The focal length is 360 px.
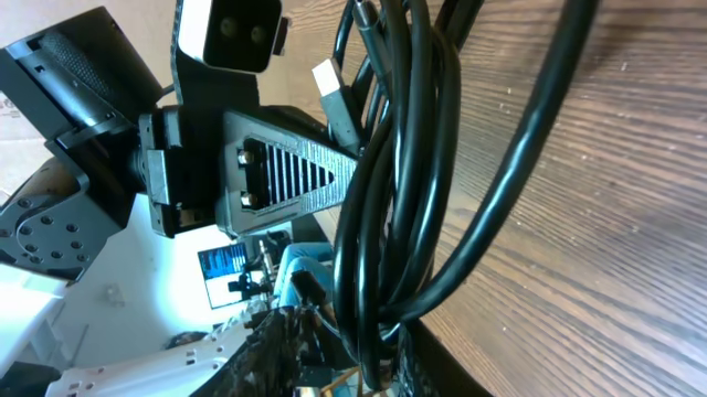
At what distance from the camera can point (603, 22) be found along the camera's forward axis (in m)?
0.15

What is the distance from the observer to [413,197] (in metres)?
0.08

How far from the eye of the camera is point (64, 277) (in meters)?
0.25

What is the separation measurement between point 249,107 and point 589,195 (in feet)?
0.57

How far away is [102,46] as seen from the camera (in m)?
0.20

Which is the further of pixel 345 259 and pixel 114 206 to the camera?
pixel 114 206

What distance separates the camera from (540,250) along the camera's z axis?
207 mm

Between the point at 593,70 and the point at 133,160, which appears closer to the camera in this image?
the point at 593,70

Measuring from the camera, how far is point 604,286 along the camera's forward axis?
0.17 m

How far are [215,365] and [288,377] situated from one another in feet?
1.09

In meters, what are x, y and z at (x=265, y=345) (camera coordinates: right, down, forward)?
(-0.017, 0.030, 0.072)

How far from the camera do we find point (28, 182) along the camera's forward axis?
0.766 ft

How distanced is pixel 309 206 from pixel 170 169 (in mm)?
70

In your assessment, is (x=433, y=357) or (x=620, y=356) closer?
(x=433, y=357)

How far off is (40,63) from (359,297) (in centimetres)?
22.3

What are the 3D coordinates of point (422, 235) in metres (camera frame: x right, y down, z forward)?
(0.016, 0.009, 0.081)

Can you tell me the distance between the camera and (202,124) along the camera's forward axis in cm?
17.2

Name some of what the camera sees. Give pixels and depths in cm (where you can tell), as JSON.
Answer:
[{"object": "white plug", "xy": [331, 89], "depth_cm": 15.5}, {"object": "cables", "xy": [392, 165]}]
